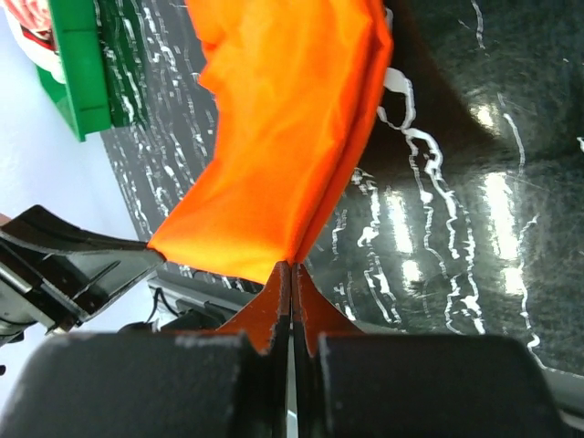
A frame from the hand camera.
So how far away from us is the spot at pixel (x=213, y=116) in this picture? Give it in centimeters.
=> 37.0
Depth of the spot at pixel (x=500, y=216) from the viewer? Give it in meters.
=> 0.185
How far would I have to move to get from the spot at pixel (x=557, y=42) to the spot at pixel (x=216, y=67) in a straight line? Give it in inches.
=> 9.6
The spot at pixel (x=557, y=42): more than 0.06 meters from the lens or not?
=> yep
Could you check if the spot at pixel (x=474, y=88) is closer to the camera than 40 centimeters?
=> yep
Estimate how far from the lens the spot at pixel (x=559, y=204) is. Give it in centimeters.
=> 16.3
